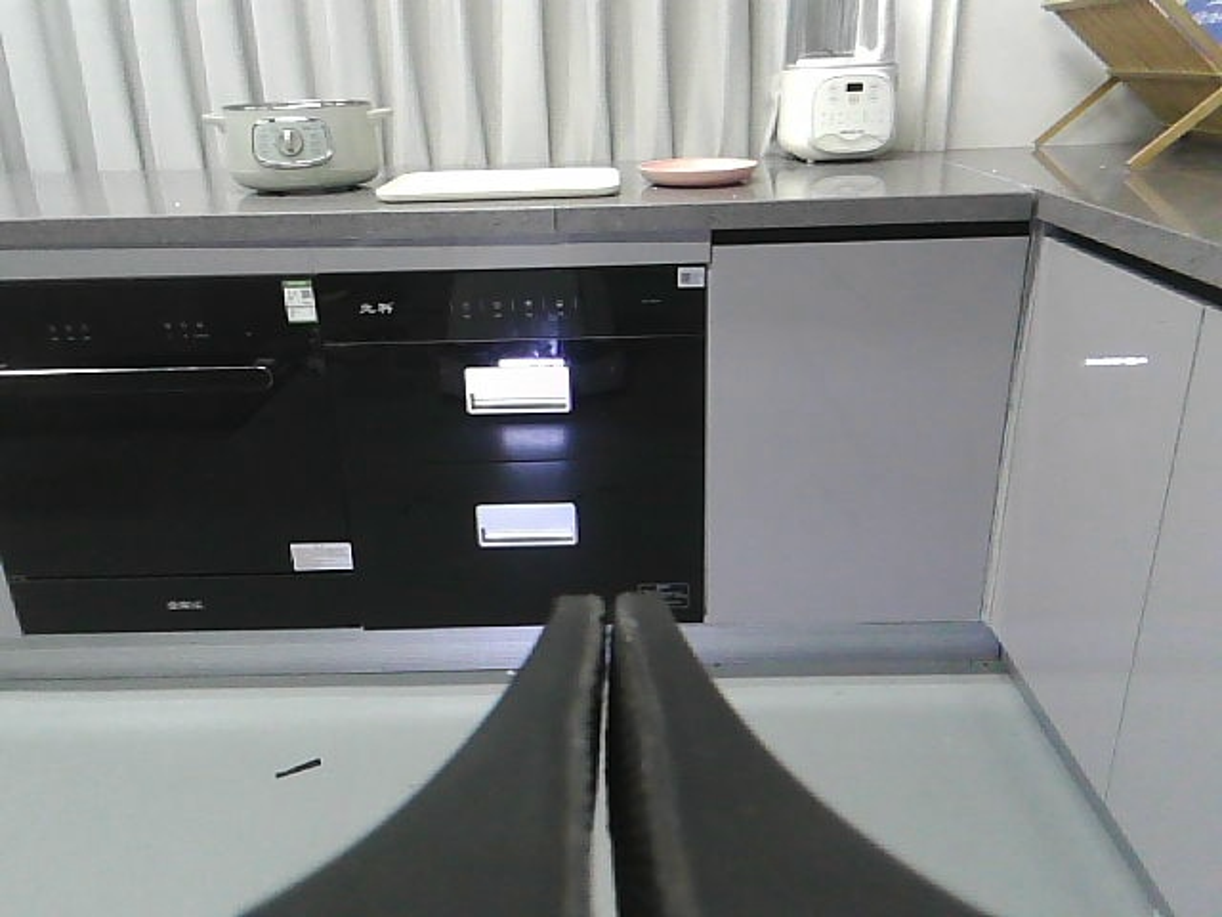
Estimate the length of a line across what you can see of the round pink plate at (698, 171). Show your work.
Physical size ≈ 17.4 cm
Edge pixels: (642, 171), (751, 171)
Size in the image = 751 − 642 = 109 px
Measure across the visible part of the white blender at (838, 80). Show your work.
Physical size ≈ 20.4 cm
Edge pixels: (781, 80), (896, 80)
Size in the image = 896 − 781 = 115 px
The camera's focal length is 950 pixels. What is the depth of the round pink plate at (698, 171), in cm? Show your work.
Depth = focal length × physical size ÷ size in the image = 950 × 17.4 ÷ 109 = 151.7 cm
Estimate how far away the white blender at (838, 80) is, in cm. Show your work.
Depth = focal length × physical size ÷ size in the image = 950 × 20.4 ÷ 115 = 168.5 cm
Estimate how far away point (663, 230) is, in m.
1.379
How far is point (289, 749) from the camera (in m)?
1.555
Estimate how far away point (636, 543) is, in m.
1.587
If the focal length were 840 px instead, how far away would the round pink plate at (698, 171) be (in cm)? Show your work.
Depth = focal length × physical size ÷ size in the image = 840 × 17.4 ÷ 109 = 134.1 cm
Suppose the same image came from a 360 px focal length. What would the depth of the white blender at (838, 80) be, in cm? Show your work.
Depth = focal length × physical size ÷ size in the image = 360 × 20.4 ÷ 115 = 63.9 cm
